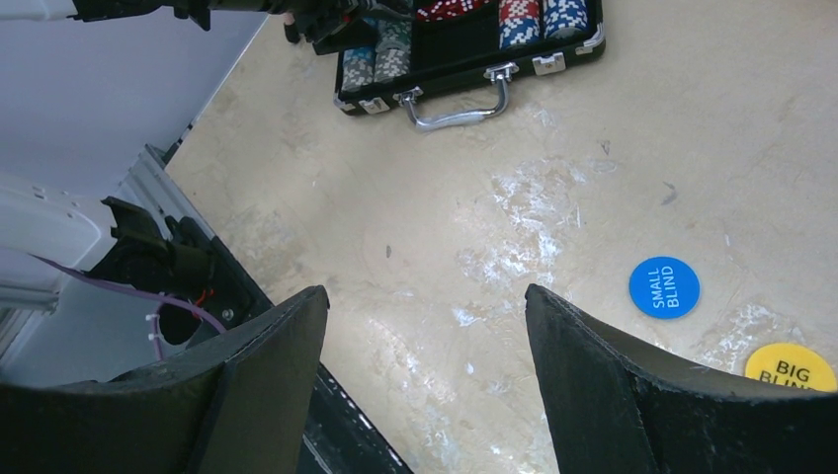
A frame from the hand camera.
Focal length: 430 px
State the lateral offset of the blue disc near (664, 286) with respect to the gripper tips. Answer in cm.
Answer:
right 19.1
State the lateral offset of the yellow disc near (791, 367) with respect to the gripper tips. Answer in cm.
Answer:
right 25.4
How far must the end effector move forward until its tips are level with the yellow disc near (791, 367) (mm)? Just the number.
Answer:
55
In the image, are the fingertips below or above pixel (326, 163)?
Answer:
below
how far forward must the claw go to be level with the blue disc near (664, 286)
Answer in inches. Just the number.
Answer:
4.9
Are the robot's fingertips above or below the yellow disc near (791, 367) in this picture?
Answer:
above
